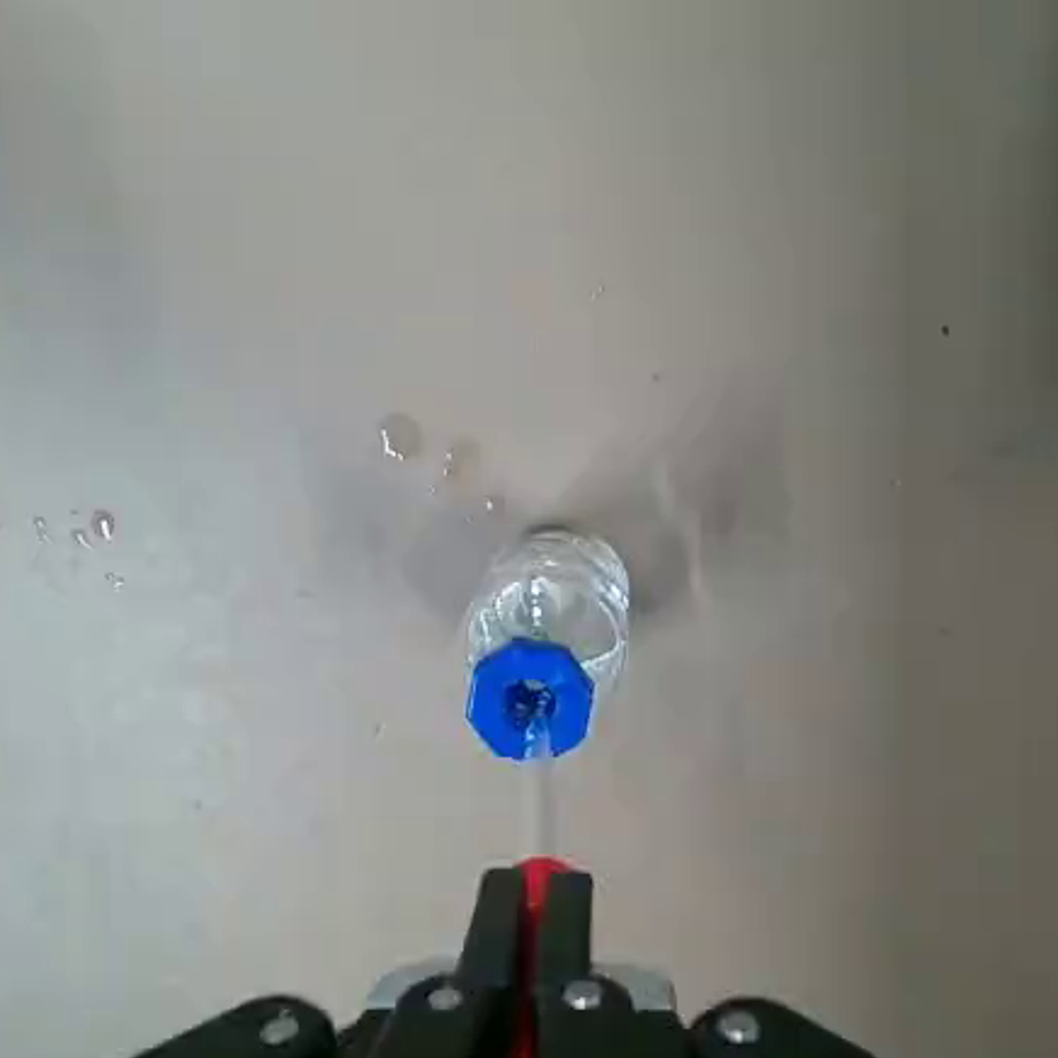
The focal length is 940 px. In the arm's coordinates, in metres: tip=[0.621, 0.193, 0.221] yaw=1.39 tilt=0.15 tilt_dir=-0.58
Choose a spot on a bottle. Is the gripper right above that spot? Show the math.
Bottle: at (549, 612)
Spot straight below the gripper: (587, 679)
Error right in the picture ≈ -0.013 m
Error up in the picture ≈ 0.013 m
Picture right, in the arm's axes = (cos(yaw), sin(yaw)) = (cos(1.39), sin(1.39)) = (0.180, 0.984)
Picture up, in the arm's axes = (-sin(yaw), cos(yaw)) = (-0.984, 0.180)
Move = error right * picture right + error up * picture up = -0.013 * (0.180, 0.984) + 0.013 * (-0.984, 0.180) = (-0.015, -0.010) m
New position = tip + move = (0.621, 0.193) + (-0.015, -0.010) = (0.606, 0.183) m
Distance to move = sqrt((-0.015)^2 + (-0.010)^2) = 0.018 m
Lined up (within 0.02 m)? 0.018 < 0.02, so yes
